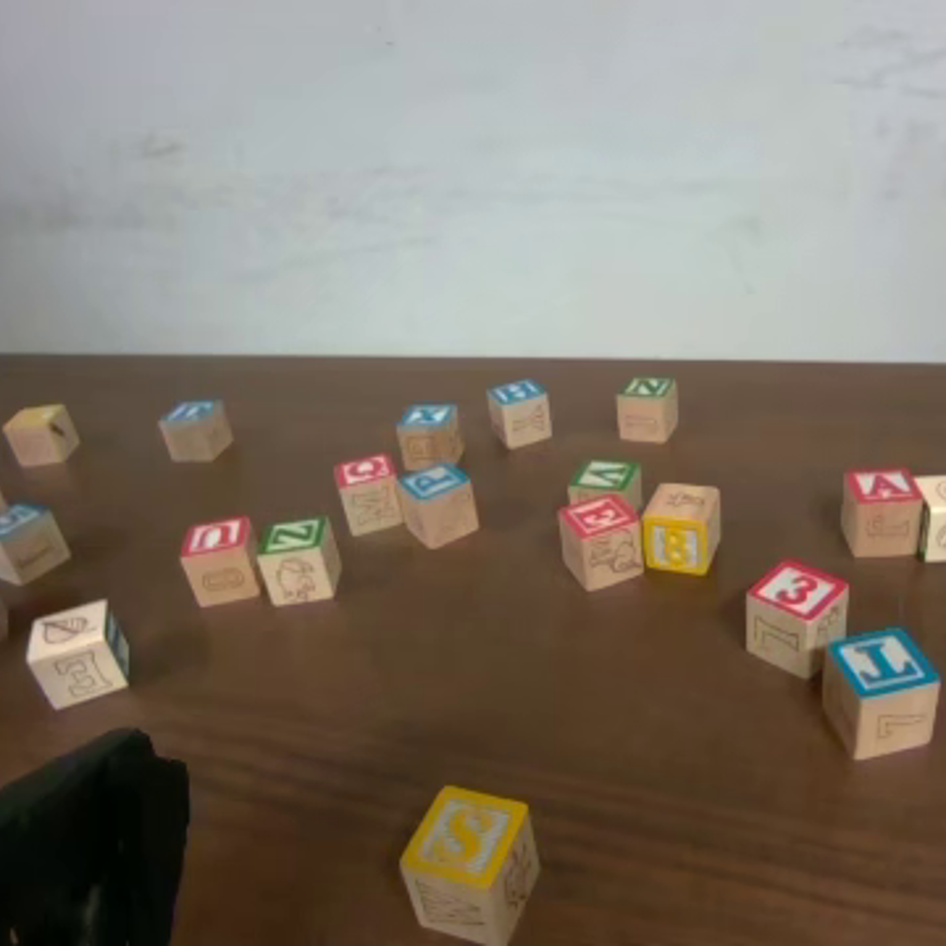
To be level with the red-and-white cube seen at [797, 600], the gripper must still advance 0.213 m.
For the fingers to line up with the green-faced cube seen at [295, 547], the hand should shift 0.139 m left.
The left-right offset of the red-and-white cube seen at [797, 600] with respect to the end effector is 0.083 m right.
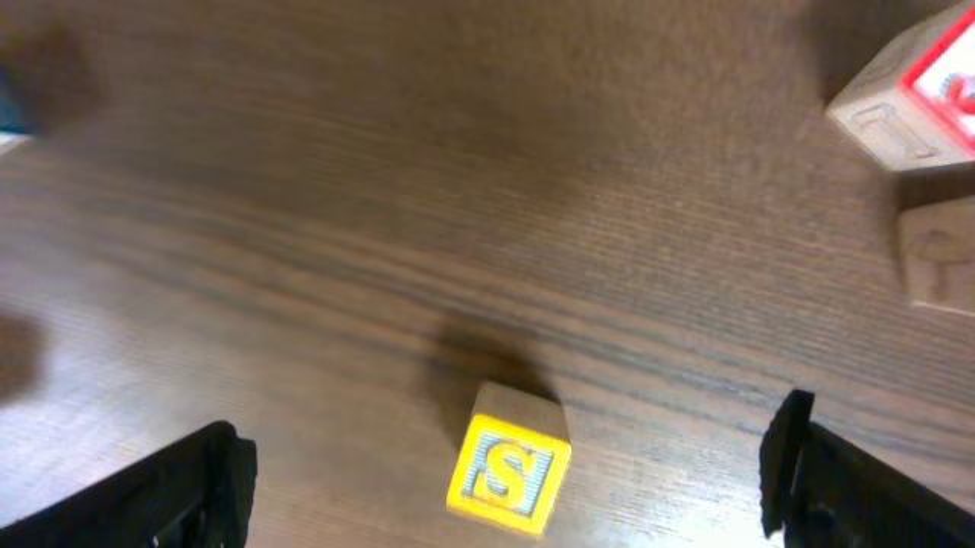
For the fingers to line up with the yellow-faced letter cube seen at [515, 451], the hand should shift 0.005 m right.
